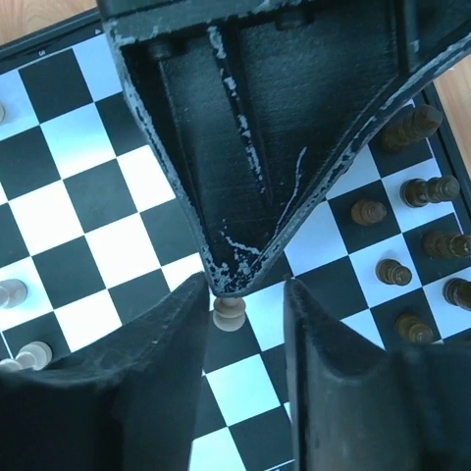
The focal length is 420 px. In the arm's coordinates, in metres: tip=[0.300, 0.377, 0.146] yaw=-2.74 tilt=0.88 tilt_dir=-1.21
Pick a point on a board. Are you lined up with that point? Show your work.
Board: pixel (47, 203)
Spot straight below the gripper: (244, 284)
Offset right in the image: about -0.119 m
Offset up in the image: about 0.037 m
Image right, in the arm's axes = (cos(yaw), sin(yaw)) = (cos(-2.74), sin(-2.74)) = (-0.920, -0.391)
Image up, in the arm's axes = (-sin(yaw), cos(yaw)) = (0.391, -0.920)
Move = offset right * image right + offset up * image up = -0.119 * (-0.920, -0.391) + 0.037 * (0.391, -0.920) = (0.124, 0.012) m
Target = tip + move = (0.300, 0.377) + (0.124, 0.012) = (0.424, 0.389) m
Length of the move = sqrt(0.124^2 + 0.012^2) = 0.125 m
Lined up (within 0.02 m)? 0.125 >= 0.02, so no
